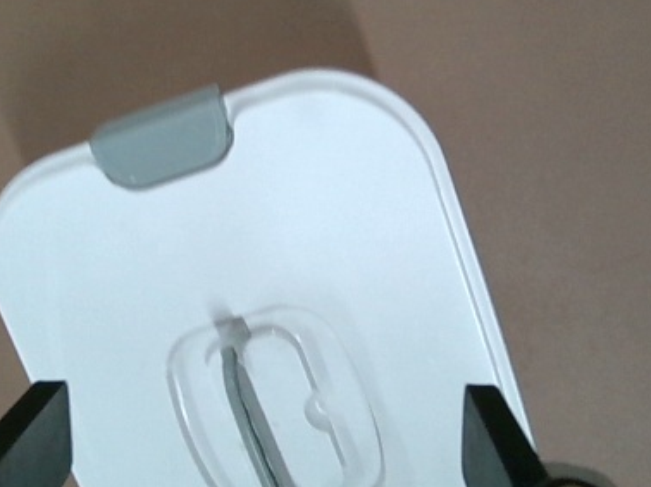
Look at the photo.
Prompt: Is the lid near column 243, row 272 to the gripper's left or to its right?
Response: left

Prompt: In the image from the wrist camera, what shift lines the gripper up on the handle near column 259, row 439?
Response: left by 14 mm, then down by 83 mm

